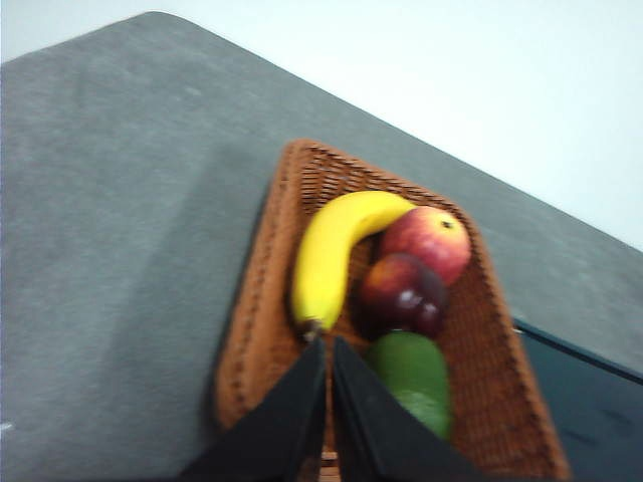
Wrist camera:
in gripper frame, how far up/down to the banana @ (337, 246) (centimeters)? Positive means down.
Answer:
+4
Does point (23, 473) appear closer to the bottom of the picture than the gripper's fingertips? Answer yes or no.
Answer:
yes
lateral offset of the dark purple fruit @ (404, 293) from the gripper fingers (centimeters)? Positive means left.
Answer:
-5
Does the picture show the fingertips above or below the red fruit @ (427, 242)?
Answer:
below
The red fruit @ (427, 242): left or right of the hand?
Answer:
right
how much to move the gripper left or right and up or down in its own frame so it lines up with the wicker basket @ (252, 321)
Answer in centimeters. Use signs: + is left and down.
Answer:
(+4, +5)
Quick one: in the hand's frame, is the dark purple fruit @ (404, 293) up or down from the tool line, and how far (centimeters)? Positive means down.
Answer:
+7
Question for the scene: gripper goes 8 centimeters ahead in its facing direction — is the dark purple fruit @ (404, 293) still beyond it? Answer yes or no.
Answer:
yes
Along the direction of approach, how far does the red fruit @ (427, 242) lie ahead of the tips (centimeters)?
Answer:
22
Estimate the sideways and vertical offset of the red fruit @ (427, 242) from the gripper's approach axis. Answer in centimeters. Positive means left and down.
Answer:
(-7, +5)
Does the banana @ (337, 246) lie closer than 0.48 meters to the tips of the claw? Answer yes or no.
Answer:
yes
